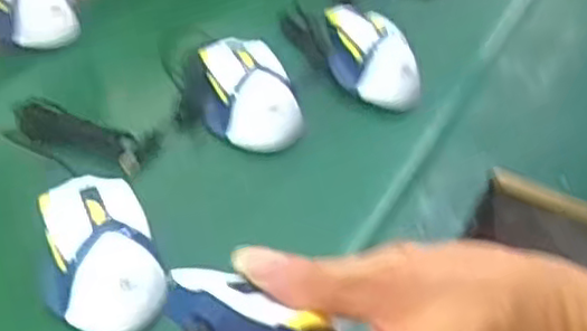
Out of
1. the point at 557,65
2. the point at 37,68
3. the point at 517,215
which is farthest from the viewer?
the point at 557,65

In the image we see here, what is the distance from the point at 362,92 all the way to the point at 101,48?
0.269m

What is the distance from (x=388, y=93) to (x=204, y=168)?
0.178 meters

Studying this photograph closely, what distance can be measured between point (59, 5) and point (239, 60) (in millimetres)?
208

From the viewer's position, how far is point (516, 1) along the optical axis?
0.935 meters

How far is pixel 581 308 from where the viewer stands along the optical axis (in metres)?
0.275

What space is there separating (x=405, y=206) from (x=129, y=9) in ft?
1.255

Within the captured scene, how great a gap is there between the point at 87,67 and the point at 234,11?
15.8cm

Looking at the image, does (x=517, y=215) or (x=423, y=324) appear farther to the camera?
(x=517, y=215)

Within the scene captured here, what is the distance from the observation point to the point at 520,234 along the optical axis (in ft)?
2.192

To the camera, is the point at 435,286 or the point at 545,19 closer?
the point at 435,286

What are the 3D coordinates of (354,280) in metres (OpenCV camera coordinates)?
(0.024, 0.045, 0.296)

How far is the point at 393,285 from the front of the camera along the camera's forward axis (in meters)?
0.289

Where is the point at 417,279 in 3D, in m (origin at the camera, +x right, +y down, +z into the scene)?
(0.047, 0.043, 0.286)

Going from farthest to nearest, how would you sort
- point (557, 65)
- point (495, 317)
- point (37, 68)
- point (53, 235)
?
1. point (557, 65)
2. point (37, 68)
3. point (53, 235)
4. point (495, 317)

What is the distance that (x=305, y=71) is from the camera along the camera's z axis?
2.398ft

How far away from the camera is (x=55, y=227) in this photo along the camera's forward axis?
509 millimetres

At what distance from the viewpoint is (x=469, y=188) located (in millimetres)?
610

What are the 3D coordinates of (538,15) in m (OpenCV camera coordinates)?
(0.307, -0.188, 0.925)

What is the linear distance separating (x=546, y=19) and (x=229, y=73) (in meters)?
0.463

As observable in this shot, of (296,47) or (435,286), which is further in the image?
(296,47)

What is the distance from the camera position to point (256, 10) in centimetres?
78.5

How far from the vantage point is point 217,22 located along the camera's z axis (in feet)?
2.528
